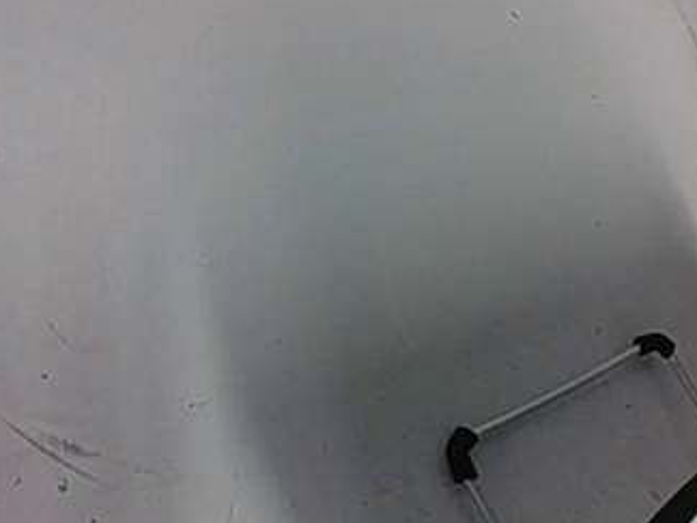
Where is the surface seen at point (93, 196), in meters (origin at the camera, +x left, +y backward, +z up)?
(0.114, -0.313, 0.029)

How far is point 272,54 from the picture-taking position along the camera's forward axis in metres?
0.382

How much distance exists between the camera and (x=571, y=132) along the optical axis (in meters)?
0.443

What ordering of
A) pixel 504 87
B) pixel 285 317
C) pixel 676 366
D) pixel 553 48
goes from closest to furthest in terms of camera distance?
pixel 285 317 < pixel 676 366 < pixel 504 87 < pixel 553 48

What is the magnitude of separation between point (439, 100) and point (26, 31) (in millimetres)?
230

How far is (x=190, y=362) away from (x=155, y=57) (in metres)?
0.159

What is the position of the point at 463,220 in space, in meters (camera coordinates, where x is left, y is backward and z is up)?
(-0.060, -0.380, 0.022)

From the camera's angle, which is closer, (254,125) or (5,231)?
(5,231)

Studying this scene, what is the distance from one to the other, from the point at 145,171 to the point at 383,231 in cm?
11.9

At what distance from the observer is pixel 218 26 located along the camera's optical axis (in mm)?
378

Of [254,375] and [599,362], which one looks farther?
[599,362]

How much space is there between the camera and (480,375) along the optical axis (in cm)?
34.3

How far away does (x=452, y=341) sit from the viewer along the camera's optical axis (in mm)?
346

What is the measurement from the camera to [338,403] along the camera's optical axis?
1.027ft

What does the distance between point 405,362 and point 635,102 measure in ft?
0.928

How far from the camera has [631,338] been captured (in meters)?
0.387

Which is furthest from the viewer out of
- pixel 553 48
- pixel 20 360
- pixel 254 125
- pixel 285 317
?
pixel 553 48

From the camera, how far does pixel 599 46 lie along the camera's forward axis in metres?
0.496

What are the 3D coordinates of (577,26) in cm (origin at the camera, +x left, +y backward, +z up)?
(-16.3, -49.7, 17.3)

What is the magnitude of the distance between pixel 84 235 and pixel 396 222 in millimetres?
151

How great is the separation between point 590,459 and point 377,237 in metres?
0.154

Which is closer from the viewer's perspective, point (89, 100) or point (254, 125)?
point (89, 100)

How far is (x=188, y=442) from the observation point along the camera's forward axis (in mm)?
283
